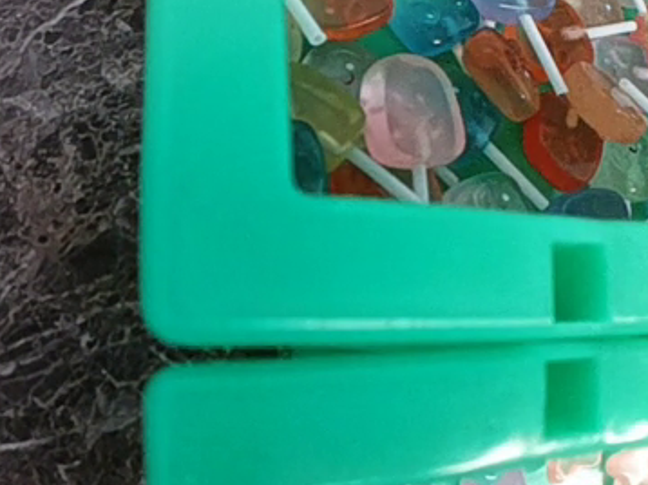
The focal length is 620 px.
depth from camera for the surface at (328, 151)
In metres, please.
0.118
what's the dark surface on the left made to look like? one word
marble
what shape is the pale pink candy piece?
rounded square
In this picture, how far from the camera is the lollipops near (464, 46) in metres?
0.134
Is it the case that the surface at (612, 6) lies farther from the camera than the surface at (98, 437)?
Yes.
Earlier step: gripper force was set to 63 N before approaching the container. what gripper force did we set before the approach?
63 N
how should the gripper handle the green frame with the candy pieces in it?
Hold it by the rim and keep it level so the small pieces don't spill.
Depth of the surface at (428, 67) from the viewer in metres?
0.128
